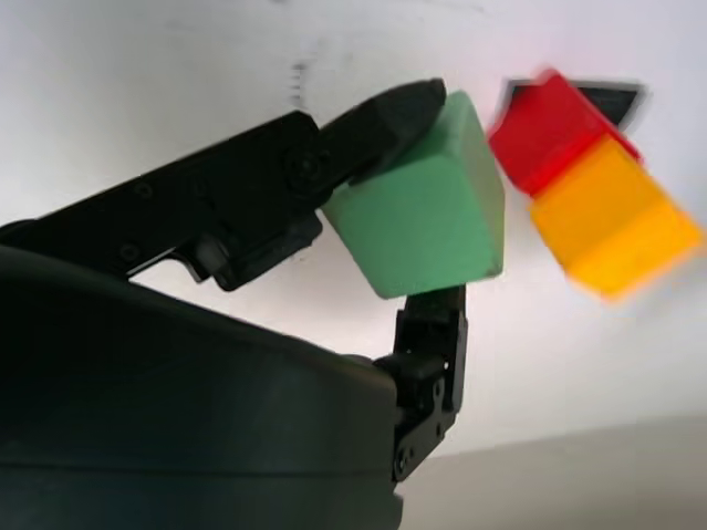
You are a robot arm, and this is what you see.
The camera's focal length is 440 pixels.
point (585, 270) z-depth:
7.1 inches.
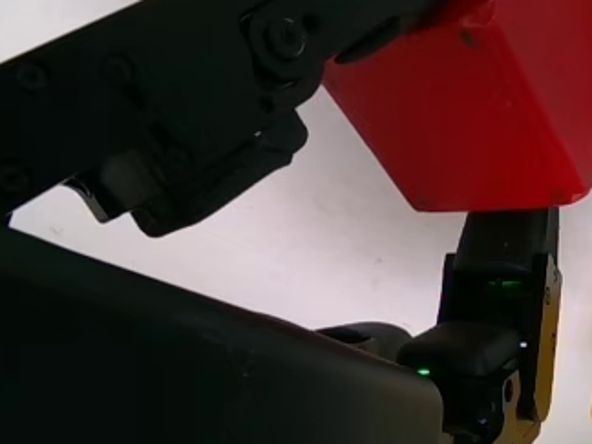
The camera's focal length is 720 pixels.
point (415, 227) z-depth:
10.4 inches.
